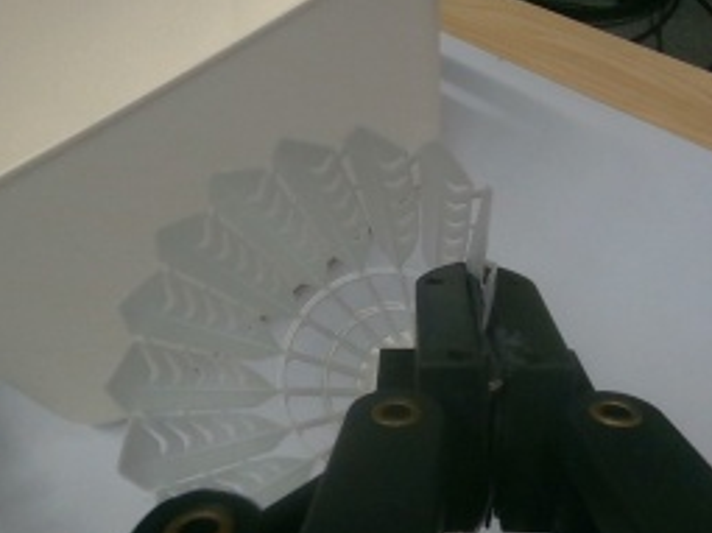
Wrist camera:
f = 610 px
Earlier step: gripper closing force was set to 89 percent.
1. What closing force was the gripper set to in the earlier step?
The gripper closing force was set to 89 percent.
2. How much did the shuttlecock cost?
The photo doesn't show a price, so I can't tell what the shuttlecock cost.
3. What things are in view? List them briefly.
Shuttlecock, black gripper, white box-like object, white surface, wooden edge, dark cables
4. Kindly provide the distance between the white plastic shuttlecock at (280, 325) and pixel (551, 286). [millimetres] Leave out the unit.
182
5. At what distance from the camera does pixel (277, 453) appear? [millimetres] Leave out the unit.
152
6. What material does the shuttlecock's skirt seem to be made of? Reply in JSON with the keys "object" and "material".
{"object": "shuttlecock skirt", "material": "plastic"}
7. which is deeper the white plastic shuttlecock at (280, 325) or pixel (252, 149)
pixel (252, 149)
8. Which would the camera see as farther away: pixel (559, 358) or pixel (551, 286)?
pixel (551, 286)
